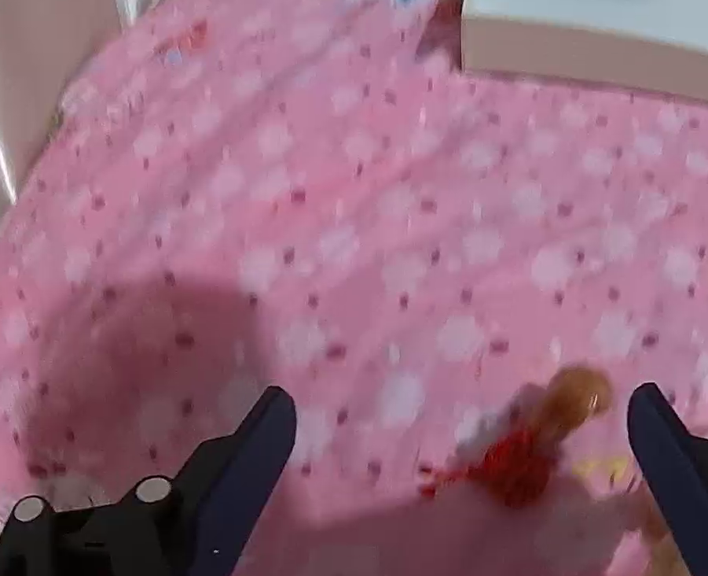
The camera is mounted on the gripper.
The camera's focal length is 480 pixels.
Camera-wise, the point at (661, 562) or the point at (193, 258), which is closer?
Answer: point at (661, 562)
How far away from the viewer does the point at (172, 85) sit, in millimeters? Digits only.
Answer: 251
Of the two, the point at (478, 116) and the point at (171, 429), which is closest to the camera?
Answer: point at (171, 429)
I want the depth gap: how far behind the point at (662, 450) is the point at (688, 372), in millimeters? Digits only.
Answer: 53
